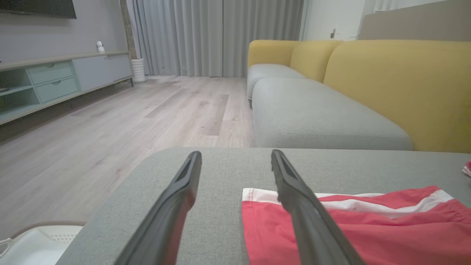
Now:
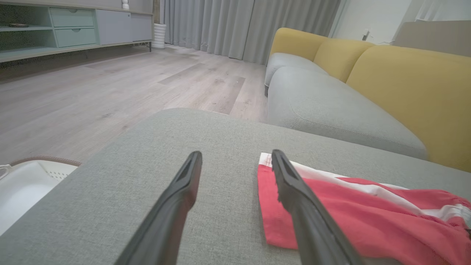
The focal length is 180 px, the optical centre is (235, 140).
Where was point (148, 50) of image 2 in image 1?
[130, 85]
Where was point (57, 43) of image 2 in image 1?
[39, 99]
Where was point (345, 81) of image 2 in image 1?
[322, 81]
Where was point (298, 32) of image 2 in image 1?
[269, 42]
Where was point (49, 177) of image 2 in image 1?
[51, 241]
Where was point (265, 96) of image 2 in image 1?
[251, 109]
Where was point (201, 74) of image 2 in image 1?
[185, 100]
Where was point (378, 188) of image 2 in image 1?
[355, 202]
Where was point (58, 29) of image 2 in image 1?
[38, 86]
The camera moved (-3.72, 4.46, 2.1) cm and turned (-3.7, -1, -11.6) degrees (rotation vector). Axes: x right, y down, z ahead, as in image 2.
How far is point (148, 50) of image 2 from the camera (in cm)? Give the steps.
In image 1: (130, 85)
Lens distortion: small
Corrected for the turn = (130, 85) rotated by (3.7, 1, 11.6) degrees = (146, 52)
Parallax in x = 146 - 148 = -2 px, too small to triangulate
Estimated depth ~ 274.2 cm
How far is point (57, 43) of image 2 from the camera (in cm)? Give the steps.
In image 1: (39, 99)
Lens distortion: too large to triangulate
Estimated depth ~ 135.3 cm
